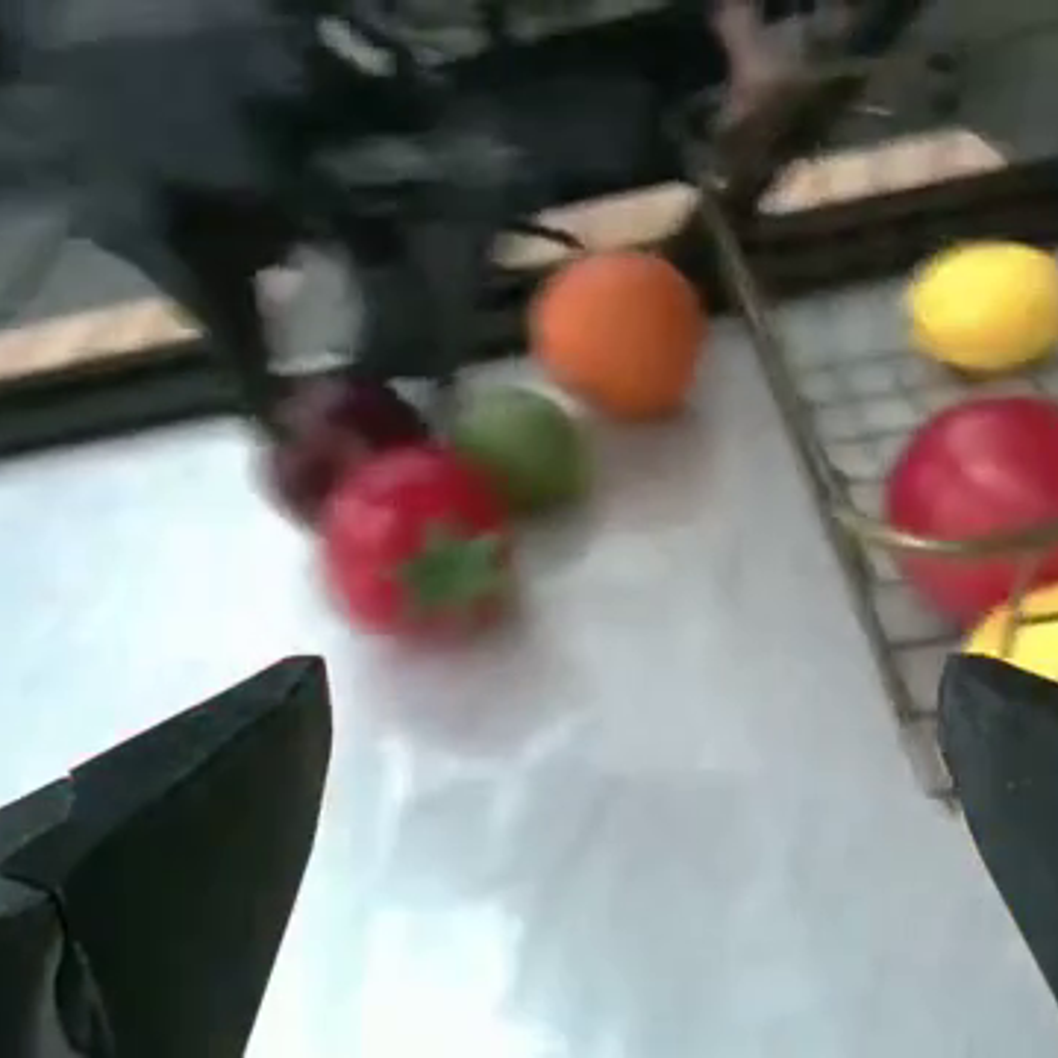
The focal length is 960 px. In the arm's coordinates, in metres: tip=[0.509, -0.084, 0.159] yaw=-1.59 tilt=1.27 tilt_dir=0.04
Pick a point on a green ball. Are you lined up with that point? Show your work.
Green ball: pixel (527, 451)
Going straight down, the gripper lands: below the picture
Gap right in the picture ~ -0.040 m
Gap up in the picture ~ 0.243 m
Picture right, in the arm's axes = (cos(yaw), sin(yaw)) = (cos(-1.59), sin(-1.59)) = (-0.019, -1.000)
Picture up, in the arm's axes = (-sin(yaw), cos(yaw)) = (1.000, -0.019)
Move = gap right * picture right + gap up * picture up = -0.040 * (-0.019, -1.000) + 0.243 * (1.000, -0.019) = (0.244, 0.035) m
Goal = tip + move = (0.509, -0.084) + (0.244, 0.035) = (0.753, -0.049) m
Distance to move = sqrt(0.244**2 + 0.035**2) = 0.246 m
Lined up (within 0.02 m)? 0.246 >= 0.02, so no
